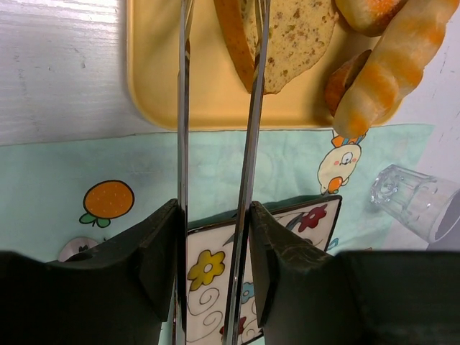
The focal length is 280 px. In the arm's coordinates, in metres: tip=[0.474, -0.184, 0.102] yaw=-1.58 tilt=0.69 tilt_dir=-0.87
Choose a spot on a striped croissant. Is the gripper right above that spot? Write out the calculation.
Striped croissant: pixel (389, 71)
Where the gripper would land: (160, 156)
Error right in the image: about 0.165 m
Error up in the image: about 0.058 m
Image right, in the arm's axes = (cos(yaw), sin(yaw)) = (cos(-1.58), sin(-1.58)) = (-0.009, -1.000)
Image up, in the arm's axes = (-sin(yaw), cos(yaw)) = (1.000, -0.009)
Move = error right * image right + error up * image up = 0.165 * (-0.009, -1.000) + 0.058 * (1.000, -0.009) = (0.057, -0.166) m
Goal = tip + move = (0.474, -0.184) + (0.057, -0.166) = (0.531, -0.350) m
Length of the move = sqrt(0.057^2 + (-0.166)^2) = 0.176 m
Lined up (within 0.02 m)? 0.176 >= 0.02, so no
